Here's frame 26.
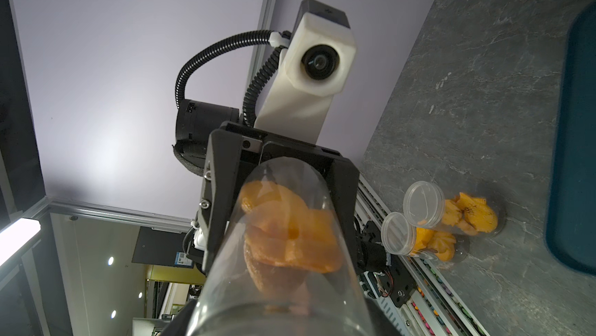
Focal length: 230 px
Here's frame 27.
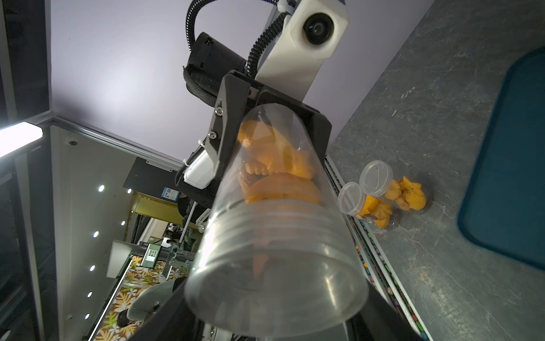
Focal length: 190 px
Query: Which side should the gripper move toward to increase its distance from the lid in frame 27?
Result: Left.
